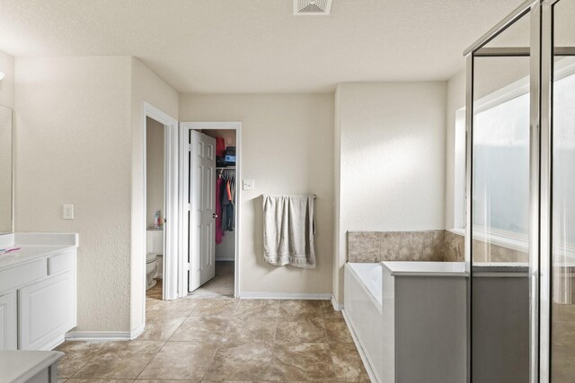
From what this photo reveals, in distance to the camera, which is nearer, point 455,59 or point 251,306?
point 455,59

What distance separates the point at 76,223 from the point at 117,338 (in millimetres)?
1026

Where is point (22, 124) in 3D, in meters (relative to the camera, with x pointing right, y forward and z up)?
(-2.23, 2.92, 0.57)

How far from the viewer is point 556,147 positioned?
1164mm

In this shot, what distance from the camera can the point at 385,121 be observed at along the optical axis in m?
3.60

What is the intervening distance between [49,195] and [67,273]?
26.6 inches

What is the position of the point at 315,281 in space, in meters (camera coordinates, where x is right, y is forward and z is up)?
(0.33, 4.05, -1.05)

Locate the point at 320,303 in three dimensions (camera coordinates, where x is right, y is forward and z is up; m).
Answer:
(0.37, 3.90, -1.26)

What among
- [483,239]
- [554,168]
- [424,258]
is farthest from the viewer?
[424,258]

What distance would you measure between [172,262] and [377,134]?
2.65m

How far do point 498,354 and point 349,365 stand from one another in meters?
1.25

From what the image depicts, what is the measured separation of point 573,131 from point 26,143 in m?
3.60

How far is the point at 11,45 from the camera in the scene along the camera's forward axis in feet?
8.83

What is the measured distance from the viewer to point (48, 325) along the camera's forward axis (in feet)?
8.49

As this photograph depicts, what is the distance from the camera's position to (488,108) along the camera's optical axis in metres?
1.58

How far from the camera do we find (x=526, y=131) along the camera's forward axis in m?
1.32

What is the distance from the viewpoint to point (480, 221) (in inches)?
64.9

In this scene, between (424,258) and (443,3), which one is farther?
(424,258)

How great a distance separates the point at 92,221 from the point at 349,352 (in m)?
2.38

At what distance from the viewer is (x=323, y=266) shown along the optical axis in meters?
4.05

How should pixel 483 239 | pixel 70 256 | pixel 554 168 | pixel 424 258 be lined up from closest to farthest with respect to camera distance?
pixel 554 168 → pixel 483 239 → pixel 70 256 → pixel 424 258

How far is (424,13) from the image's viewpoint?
2.22 m
